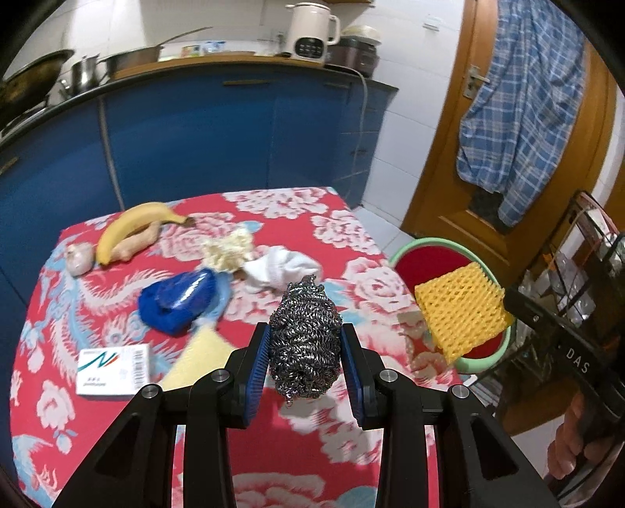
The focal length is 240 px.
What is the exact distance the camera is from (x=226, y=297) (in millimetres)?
240

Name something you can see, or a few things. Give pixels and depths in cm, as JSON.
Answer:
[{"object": "banana", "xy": [132, 226], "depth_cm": 29.0}, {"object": "blue plastic wrapper", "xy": [180, 296], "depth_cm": 20.5}, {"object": "white crumpled tissue", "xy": [281, 269], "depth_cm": 23.6}, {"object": "white carton", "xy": [111, 367], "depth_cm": 15.2}, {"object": "floral tablecloth", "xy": [273, 206], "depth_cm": 39.0}, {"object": "pale crumpled wrapper", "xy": [229, 250], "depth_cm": 24.4}]

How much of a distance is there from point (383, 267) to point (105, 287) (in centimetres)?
37.5

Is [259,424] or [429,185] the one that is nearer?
[259,424]

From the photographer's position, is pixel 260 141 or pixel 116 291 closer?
pixel 116 291

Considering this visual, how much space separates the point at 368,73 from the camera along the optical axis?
0.917 m

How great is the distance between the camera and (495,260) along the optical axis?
101.7 cm

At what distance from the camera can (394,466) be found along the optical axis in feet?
0.131

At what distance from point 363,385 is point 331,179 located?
3.582 feet

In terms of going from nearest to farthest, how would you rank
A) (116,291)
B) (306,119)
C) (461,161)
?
1. (116,291)
2. (306,119)
3. (461,161)

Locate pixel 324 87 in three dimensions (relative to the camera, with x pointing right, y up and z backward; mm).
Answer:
(62, 628, -672)

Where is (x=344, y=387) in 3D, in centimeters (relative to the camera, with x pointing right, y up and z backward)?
(3.4, -11.0, -19.9)

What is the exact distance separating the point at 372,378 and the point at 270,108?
733mm

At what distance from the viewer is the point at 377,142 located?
1174mm

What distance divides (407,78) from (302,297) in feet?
4.370

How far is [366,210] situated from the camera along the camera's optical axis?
148.3cm

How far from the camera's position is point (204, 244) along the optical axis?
0.873 feet

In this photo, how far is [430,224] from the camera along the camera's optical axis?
3.985 feet
